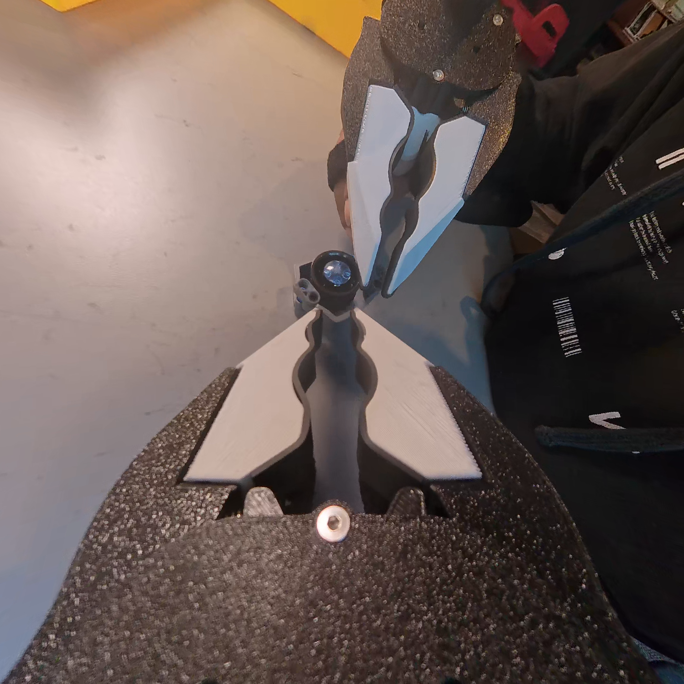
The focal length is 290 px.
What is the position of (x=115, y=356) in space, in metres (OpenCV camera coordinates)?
(-0.107, 0.007, 0.136)

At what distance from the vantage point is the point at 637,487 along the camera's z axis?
0.162 m

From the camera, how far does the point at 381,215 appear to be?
0.150 metres

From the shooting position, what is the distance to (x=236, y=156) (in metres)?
0.215

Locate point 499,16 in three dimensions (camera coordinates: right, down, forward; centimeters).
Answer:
(8.1, -16.7, 14.8)

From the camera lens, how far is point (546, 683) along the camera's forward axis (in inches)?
1.44

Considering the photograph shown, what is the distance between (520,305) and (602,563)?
18.2cm

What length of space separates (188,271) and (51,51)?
0.580 feet

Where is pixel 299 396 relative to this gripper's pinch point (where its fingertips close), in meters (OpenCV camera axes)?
(-0.013, 0.031, -0.067)

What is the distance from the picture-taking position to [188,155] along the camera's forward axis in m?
0.197

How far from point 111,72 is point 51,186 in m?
0.111

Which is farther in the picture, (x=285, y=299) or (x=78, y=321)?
(x=285, y=299)

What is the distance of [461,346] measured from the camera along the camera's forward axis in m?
0.236

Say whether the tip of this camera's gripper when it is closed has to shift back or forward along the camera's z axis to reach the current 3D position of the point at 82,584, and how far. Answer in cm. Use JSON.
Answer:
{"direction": "back", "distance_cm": 10.5}

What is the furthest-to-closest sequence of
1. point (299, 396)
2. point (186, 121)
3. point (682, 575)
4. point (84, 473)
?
point (186, 121)
point (682, 575)
point (84, 473)
point (299, 396)

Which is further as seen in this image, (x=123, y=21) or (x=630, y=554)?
(x=123, y=21)

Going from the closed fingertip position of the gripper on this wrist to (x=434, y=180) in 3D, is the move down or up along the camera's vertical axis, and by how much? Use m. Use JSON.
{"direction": "up", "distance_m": 0.071}

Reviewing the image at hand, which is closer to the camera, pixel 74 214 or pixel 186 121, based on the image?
pixel 74 214

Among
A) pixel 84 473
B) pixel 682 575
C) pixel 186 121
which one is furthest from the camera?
pixel 186 121

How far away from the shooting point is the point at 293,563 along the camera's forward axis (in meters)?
0.047

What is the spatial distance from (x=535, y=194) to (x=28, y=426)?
1.507 ft

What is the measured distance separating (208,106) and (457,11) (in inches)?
7.08

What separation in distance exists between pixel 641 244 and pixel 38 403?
0.339 m

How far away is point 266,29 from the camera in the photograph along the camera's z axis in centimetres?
29.8

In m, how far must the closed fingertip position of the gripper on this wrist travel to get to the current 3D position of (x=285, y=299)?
0.051

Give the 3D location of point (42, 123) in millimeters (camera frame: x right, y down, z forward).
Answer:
(-171, -125, 164)

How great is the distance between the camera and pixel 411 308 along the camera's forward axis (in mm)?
230
